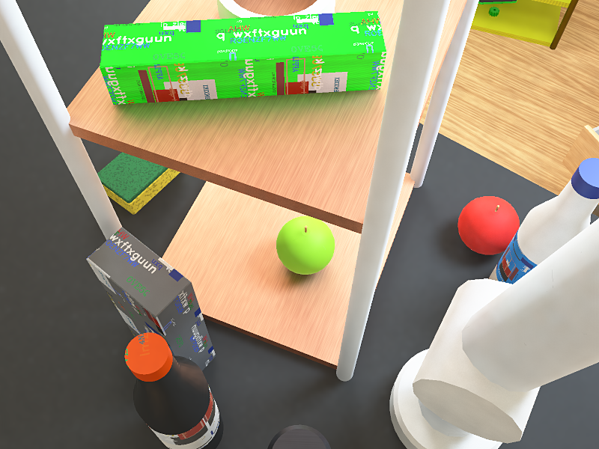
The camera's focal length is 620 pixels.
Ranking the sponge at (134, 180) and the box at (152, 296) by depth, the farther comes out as the sponge.
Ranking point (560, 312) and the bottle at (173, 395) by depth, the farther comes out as the bottle at (173, 395).
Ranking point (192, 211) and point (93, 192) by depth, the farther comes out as point (192, 211).
